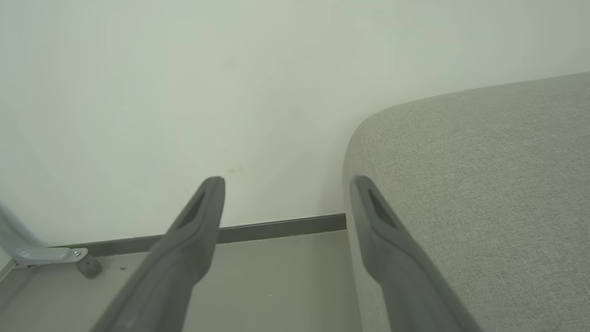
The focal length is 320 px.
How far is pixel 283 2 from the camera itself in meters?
0.51

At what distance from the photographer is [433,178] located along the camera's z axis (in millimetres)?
336

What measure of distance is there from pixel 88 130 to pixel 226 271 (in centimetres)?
42.0

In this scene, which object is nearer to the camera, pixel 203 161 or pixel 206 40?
pixel 206 40

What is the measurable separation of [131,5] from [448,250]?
22.84 inches

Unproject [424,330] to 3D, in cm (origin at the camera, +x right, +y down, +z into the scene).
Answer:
(2.6, 3.3, 6.0)

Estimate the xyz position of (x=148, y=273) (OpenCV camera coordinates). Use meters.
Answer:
(-0.034, 0.025, 0.073)

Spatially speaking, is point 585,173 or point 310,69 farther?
point 310,69

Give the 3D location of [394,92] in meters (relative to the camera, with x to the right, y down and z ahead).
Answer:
(0.183, -0.133, 0.575)

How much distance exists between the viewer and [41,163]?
699 millimetres

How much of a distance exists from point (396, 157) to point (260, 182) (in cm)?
37.2

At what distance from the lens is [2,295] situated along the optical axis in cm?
75.1

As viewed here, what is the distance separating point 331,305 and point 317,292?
0.136ft

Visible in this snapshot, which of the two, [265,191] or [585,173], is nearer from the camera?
[585,173]

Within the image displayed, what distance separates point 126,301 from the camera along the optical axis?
6.5 cm

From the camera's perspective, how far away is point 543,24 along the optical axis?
1.634 ft

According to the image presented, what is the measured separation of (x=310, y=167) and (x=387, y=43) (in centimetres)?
28.0

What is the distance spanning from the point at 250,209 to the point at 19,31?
1.790 feet

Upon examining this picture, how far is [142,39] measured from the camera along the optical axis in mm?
549

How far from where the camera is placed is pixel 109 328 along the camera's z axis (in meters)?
0.06

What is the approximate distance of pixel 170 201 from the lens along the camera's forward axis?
2.439ft

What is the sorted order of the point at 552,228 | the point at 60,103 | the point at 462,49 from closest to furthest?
1. the point at 552,228
2. the point at 462,49
3. the point at 60,103

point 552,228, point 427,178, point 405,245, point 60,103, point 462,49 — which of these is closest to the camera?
point 405,245
